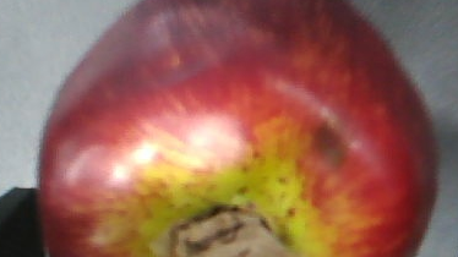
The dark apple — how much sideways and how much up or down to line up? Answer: left by 0.3 centimetres; up by 2.9 centimetres
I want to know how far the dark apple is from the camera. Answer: approximately 8.1 centimetres
